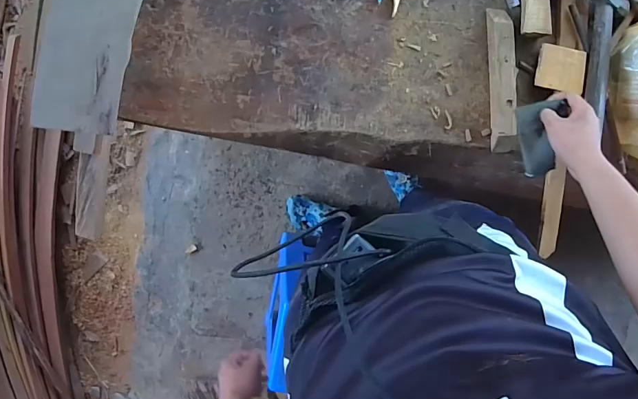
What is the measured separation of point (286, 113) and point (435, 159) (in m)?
0.267

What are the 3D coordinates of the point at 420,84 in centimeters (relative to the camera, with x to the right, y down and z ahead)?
(15.9, -18.6, 64.8)

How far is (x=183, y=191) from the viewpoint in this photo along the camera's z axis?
4.678ft

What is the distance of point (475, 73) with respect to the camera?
641mm

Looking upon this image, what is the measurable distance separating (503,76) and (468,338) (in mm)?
472

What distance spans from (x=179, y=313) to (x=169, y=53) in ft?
3.667

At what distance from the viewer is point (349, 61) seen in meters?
0.643

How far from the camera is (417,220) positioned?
47.5 cm

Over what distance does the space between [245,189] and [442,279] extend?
3.681 ft

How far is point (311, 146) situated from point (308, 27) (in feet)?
0.632

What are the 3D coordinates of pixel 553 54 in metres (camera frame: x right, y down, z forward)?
(0.388, -0.252, 0.607)

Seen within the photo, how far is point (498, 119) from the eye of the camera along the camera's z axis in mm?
637

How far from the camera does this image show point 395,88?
2.129ft

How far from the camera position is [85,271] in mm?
1518

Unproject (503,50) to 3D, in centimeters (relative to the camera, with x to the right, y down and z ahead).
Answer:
(28.8, -24.5, 60.5)

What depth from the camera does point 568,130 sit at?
470 millimetres

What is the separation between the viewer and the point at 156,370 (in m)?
1.533
